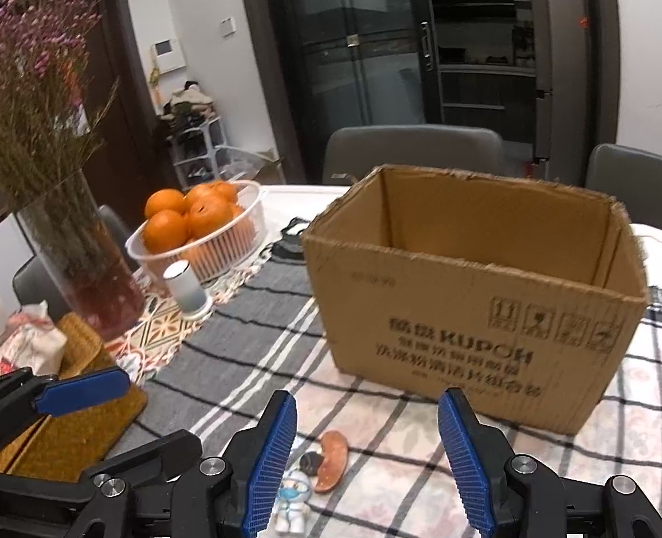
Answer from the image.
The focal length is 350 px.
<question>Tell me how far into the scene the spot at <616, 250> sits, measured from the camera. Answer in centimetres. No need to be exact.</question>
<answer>21 cm</answer>
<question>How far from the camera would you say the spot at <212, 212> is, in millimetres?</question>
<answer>479 mm</answer>
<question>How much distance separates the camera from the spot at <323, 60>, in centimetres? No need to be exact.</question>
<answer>147 cm</answer>
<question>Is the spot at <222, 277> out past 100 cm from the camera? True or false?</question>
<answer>false</answer>
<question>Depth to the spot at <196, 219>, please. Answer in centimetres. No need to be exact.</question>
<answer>48 cm</answer>
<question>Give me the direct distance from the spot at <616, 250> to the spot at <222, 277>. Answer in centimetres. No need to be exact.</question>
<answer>50 cm</answer>
